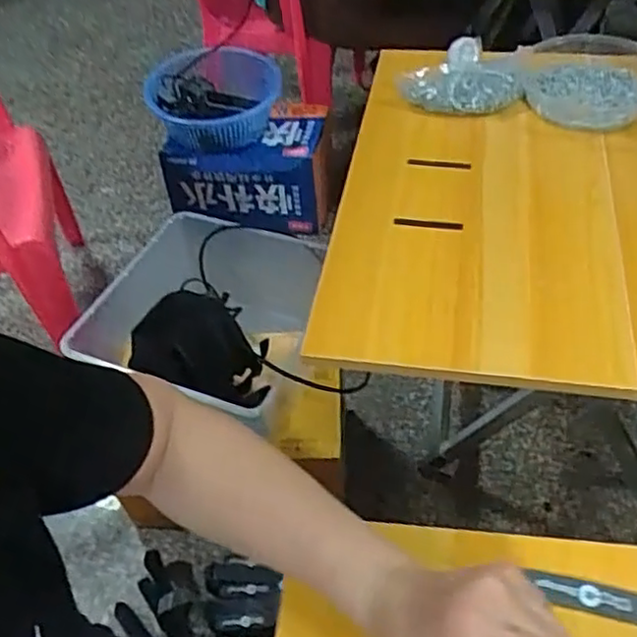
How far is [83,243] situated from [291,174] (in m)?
0.54

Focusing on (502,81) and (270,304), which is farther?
(270,304)

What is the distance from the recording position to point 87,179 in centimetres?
175.2

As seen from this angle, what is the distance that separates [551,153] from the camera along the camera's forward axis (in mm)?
859

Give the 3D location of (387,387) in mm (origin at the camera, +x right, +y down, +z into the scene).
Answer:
(128, 128, 1254)

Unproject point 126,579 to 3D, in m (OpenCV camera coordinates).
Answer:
(-0.300, 0.407, 1.060)

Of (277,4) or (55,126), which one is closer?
(277,4)

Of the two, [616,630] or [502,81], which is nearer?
[616,630]

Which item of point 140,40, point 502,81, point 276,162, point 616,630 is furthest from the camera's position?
point 140,40

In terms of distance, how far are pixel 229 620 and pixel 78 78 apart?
1778 mm

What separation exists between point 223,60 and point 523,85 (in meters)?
0.77

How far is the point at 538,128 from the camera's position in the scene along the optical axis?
0.89m

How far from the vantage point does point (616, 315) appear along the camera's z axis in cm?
92.2

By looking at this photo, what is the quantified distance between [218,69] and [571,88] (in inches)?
32.77

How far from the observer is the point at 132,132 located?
1.93 meters

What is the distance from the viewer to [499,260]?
3.239ft

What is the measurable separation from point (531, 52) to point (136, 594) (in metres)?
1.00

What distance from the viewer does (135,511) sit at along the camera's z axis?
1103mm

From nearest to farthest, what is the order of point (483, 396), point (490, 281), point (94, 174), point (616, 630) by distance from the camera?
1. point (616, 630)
2. point (490, 281)
3. point (483, 396)
4. point (94, 174)

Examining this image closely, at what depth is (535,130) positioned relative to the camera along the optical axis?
893mm

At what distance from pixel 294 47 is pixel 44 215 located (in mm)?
654

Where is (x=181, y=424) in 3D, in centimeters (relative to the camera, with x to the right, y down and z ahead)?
(-9.1, 7.0, 44.9)

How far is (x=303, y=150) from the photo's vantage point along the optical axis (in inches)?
55.30
